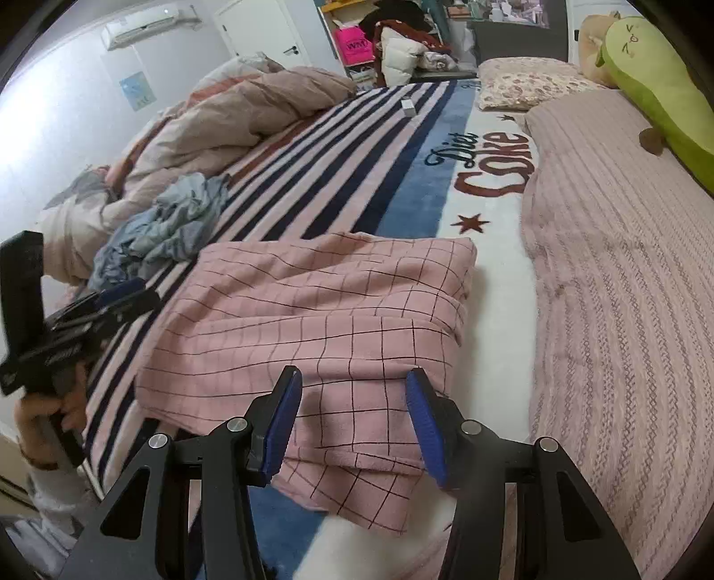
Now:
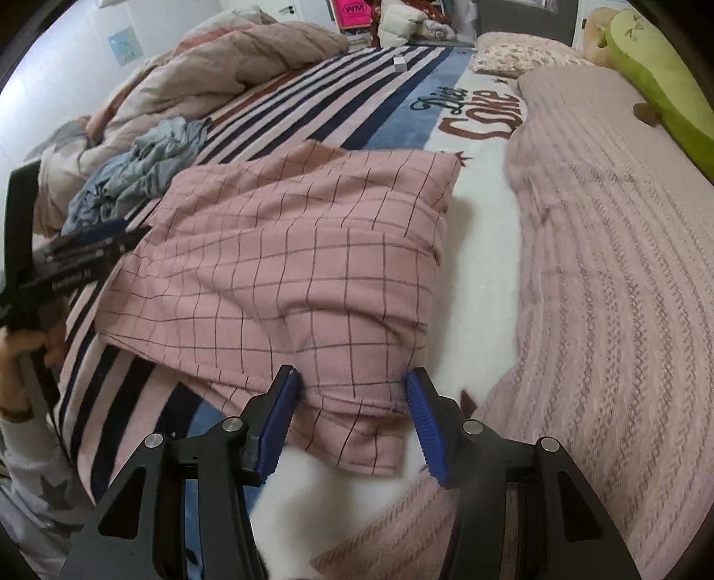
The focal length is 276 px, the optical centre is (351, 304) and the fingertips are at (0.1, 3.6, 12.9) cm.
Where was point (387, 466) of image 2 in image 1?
[413, 528]
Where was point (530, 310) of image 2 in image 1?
[542, 391]
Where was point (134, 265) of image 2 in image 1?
[171, 343]
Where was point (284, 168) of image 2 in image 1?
[315, 259]
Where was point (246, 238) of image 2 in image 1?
[286, 324]
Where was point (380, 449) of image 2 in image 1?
[409, 512]
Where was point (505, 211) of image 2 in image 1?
[522, 281]
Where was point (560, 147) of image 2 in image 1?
[573, 208]
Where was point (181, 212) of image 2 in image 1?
[215, 291]
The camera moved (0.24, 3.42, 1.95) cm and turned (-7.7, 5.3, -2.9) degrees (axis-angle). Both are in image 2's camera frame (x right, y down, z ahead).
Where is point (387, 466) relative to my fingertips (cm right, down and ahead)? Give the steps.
In image 1: (413, 528)
Lens distortion: too large to triangulate
Depth by eye ≈ 11.3 cm
Right of the camera ≈ 1.7 cm
Down from the camera ≈ 7.6 cm
From the fingertips = (right, down, depth) - fingertips = (1.7, 7.6, 11.3) - (0.1, 3.6, 12.9) = (1.6, 4.0, -1.6) cm
Between the fingers? no
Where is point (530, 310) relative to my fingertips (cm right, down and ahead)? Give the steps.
In image 1: (542, 391)
Lens distortion: too large to triangulate
Depth by eye ≈ 11.8 cm
Right of the camera ≈ 9.1 cm
Down from the camera ≈ 0.3 cm
From the fingertips = (right, down, depth) - fingertips = (9.1, 0.3, 11.8) - (0.1, 3.6, 12.9) = (9.0, -3.3, -1.1) cm
Between the fingers? no
